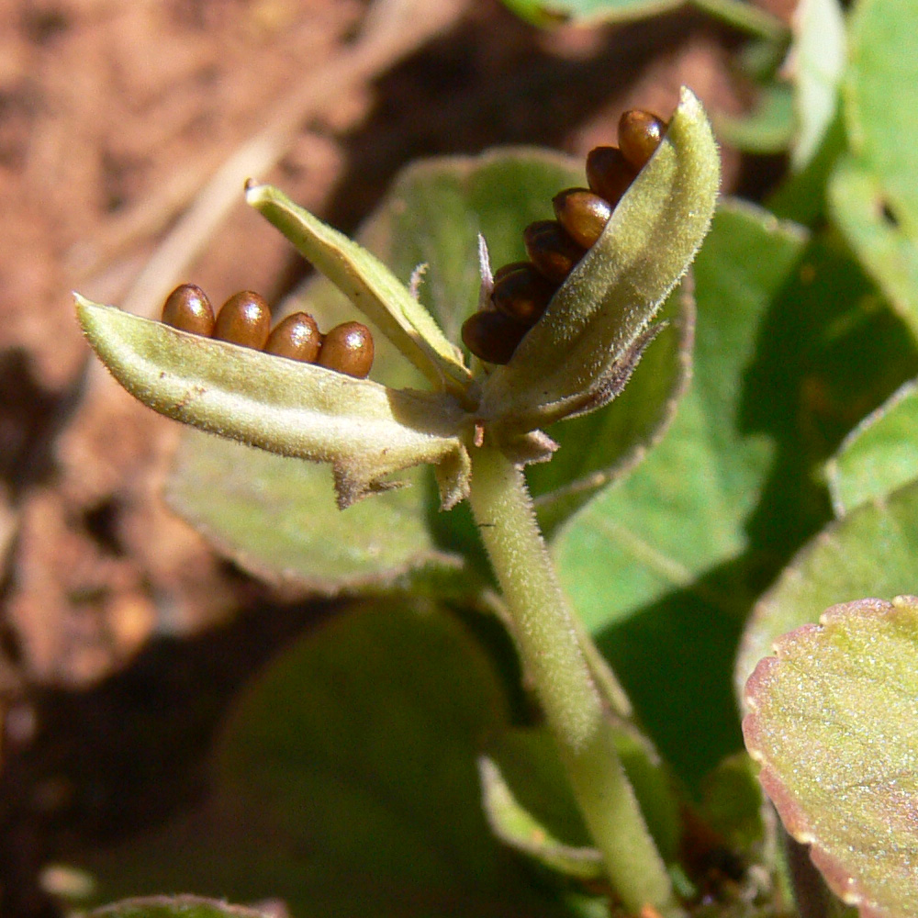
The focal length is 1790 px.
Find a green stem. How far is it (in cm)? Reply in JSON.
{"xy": [566, 682], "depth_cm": 5.5}
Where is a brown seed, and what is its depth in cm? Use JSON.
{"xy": [492, 336], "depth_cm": 5.0}
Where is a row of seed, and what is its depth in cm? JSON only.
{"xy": [561, 241], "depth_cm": 4.9}
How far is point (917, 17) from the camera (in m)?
0.080
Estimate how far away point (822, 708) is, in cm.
5.3
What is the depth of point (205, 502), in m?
0.070
